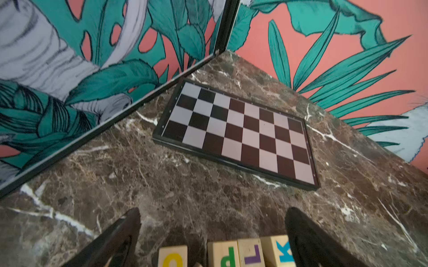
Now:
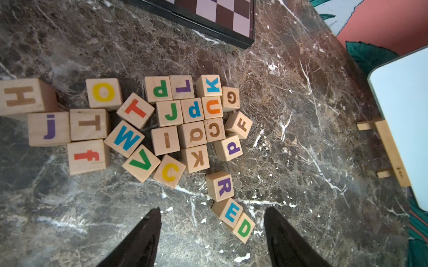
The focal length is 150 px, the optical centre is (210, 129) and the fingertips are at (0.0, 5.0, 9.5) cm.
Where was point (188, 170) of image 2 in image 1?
out of view
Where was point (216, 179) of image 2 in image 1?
out of view
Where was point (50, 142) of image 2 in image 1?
out of view
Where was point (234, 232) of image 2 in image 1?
out of view
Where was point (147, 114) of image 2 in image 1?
out of view
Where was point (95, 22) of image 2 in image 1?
[175, 176]
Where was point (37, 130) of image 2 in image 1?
out of view
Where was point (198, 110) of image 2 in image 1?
out of view
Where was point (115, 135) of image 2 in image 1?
out of view
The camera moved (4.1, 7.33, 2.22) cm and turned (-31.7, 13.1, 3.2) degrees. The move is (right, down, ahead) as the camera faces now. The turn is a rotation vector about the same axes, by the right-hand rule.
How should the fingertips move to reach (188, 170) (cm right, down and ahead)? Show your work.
Match in image 1: out of view, so can't triangulate
Depth ≈ 18.9 cm
Right of the camera ≈ -2.9 cm
Down from the camera ≈ 4.8 cm
From the fingertips = (right, down, depth) - fingertips = (-2.9, 4.8, 18.9) - (0.0, 5.0, 9.5) = (-2.9, -0.2, 9.4) cm
Is that point where the fingertips would close? no
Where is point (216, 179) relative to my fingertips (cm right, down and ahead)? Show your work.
Match in image 1: out of view, so can't triangulate
Depth ≈ 20.2 cm
Right of the camera ≈ 0.7 cm
Down from the camera ≈ 6.3 cm
From the fingertips = (right, down, depth) - fingertips = (0.7, 6.3, 20.2) - (0.0, 5.0, 9.5) = (0.7, 1.3, 10.7) cm
Is that point where the fingertips would close? no
